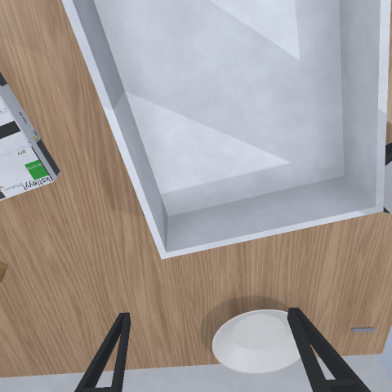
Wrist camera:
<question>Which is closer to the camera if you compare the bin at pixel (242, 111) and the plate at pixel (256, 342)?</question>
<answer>The bin.</answer>
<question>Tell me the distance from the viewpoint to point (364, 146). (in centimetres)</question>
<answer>32.6 cm.</answer>
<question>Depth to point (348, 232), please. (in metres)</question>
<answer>0.441 m.</answer>
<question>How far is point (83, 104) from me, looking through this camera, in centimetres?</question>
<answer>34.4 cm.</answer>
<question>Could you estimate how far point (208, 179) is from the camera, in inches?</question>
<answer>15.4 in.</answer>
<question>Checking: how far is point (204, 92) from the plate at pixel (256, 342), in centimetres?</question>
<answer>40.6 cm.</answer>
